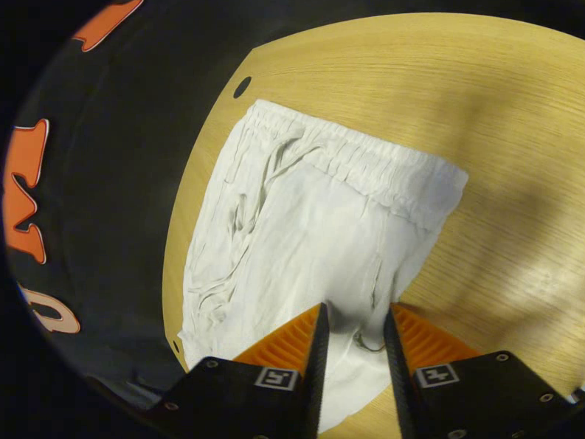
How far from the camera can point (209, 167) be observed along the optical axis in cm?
42.1

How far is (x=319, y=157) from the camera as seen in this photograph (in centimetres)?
18.8

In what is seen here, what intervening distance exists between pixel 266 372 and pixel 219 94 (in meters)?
0.65

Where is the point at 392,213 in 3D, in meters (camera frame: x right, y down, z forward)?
(0.061, -0.004, 0.137)

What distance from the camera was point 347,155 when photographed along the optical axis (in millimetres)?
170

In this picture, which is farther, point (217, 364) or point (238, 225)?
point (238, 225)

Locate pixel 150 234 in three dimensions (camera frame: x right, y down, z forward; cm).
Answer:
(-39.9, 5.0, 57.1)

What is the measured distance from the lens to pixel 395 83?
157 mm

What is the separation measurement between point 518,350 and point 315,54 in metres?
0.42

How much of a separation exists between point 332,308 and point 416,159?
0.13 m

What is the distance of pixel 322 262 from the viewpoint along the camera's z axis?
0.17 metres

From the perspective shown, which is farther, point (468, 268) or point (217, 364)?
point (468, 268)

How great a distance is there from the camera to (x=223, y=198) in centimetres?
30.8

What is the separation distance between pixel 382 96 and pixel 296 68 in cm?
18.8

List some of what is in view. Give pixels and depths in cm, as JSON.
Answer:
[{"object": "table", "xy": [538, 119], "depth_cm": 7.1}, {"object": "gathered waistband", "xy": [375, 164], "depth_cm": 15.1}, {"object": "trousers", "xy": [317, 231], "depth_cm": 17.8}]

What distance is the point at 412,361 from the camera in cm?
7.2

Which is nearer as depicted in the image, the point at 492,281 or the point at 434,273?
the point at 492,281

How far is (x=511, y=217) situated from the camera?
0.09m
